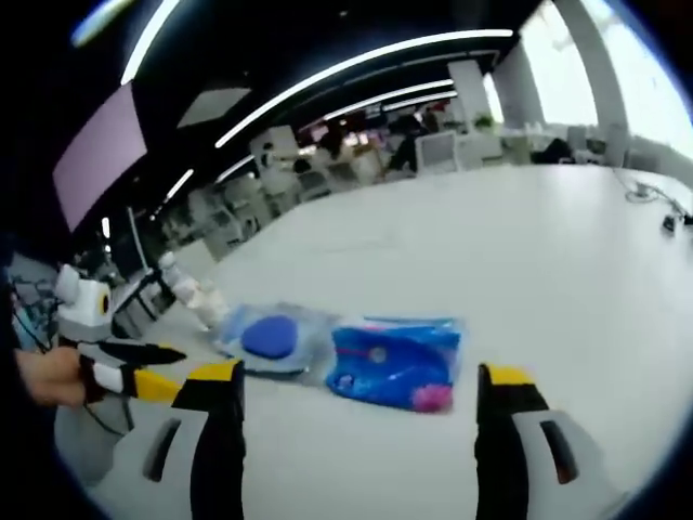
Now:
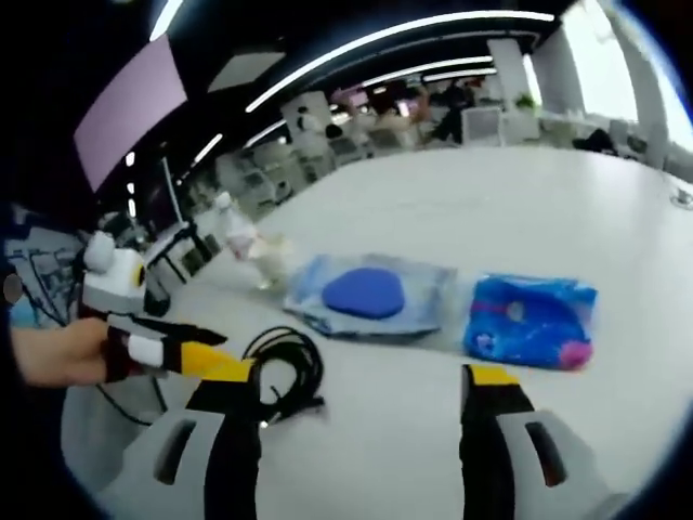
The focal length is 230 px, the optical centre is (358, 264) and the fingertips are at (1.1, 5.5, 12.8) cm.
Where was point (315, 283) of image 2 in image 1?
[239, 328]
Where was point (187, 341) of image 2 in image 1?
[142, 368]
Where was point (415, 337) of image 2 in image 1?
[291, 375]
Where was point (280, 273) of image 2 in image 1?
[213, 320]
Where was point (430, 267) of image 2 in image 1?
[322, 314]
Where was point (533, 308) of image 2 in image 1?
[397, 352]
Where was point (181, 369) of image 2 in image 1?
[137, 395]
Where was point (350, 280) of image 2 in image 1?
[260, 326]
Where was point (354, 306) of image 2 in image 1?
[259, 348]
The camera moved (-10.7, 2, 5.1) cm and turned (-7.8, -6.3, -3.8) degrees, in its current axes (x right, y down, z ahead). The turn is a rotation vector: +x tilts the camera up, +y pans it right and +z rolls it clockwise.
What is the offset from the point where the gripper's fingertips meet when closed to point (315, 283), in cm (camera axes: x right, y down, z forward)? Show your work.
Match in image 1: (239, 328)
Lens distortion: too large to triangulate
Depth ≈ 32.4 cm
Right of the camera = (x - centre x) * depth / focal length = (315 - 358) * 32.4 / 230 = -6.1 cm
Down from the camera = (y - centre y) * depth / focal length = (283 - 264) * 32.4 / 230 = 2.7 cm
Offset = (right, down, depth) - fingertips = (-6.1, 2.7, 32.4) - (1.1, 5.5, 12.8) = (-7.2, -2.8, 19.6) cm
If I closed now, would that point be between the fingertips? no
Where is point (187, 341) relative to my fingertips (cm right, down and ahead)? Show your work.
Match in image 1: (142, 368)
Lens distortion: too large to triangulate
Depth ≈ 16.2 cm
Right of the camera ≈ -15.9 cm
Down from the camera ≈ 7.2 cm
Offset = (right, down, depth) - fingertips = (-15.9, 7.2, 16.2) - (1.1, 5.5, 12.8) = (-17.0, 1.7, 3.4) cm
If I closed now, would that point be between the fingertips? no
